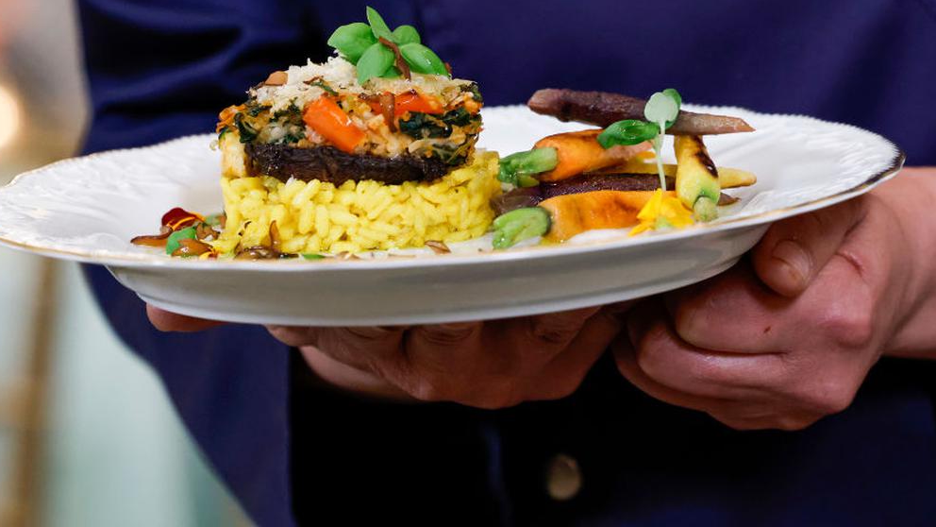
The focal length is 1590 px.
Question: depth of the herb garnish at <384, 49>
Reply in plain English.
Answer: Depth: 0.533m.

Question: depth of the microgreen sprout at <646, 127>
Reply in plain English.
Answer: Depth: 0.523m.

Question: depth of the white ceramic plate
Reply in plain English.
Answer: Depth: 0.424m.

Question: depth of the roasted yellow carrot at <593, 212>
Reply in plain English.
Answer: Depth: 0.520m.

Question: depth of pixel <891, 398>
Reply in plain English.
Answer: Depth: 0.629m.

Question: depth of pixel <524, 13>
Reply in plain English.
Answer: Depth: 0.669m.

